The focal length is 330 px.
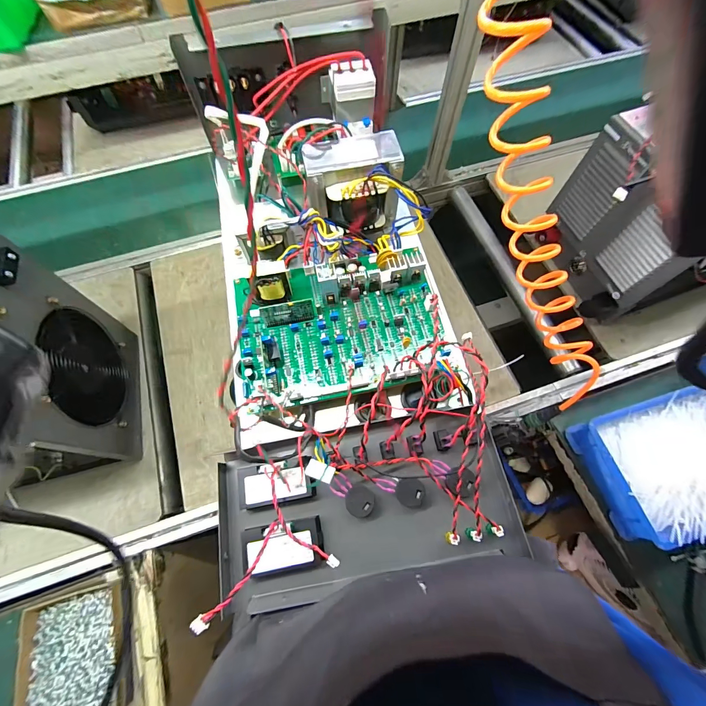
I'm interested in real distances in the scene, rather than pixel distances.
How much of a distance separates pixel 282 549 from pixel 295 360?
0.19 meters

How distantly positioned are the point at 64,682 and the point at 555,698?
2.367 ft

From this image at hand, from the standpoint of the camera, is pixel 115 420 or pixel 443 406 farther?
pixel 115 420

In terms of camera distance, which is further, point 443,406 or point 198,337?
point 198,337

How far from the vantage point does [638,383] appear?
0.69 metres

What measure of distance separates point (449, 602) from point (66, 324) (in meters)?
0.67

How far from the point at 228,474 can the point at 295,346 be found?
0.16 meters

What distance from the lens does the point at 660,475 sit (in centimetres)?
55.0

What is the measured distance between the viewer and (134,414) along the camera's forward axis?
0.66m

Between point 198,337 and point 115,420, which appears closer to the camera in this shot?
point 115,420

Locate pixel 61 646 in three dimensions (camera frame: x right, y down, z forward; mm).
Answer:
(-459, 461, 501)

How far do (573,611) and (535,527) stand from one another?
0.93 m

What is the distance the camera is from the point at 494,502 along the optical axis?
32.3cm

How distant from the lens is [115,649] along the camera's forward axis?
499 mm

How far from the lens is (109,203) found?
848 millimetres

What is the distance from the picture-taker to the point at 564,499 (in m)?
0.87

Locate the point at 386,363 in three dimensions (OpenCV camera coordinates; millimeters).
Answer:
(37, 12, 373)

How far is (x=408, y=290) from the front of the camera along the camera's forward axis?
0.41 m

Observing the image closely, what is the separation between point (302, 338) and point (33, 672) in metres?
0.65

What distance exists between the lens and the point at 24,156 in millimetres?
1023

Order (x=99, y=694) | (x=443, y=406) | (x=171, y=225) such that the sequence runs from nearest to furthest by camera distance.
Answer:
(x=443, y=406)
(x=99, y=694)
(x=171, y=225)

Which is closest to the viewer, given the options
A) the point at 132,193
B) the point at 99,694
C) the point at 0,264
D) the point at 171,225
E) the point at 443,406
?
the point at 443,406

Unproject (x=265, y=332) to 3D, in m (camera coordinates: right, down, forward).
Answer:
(-0.104, -0.024, 0.388)
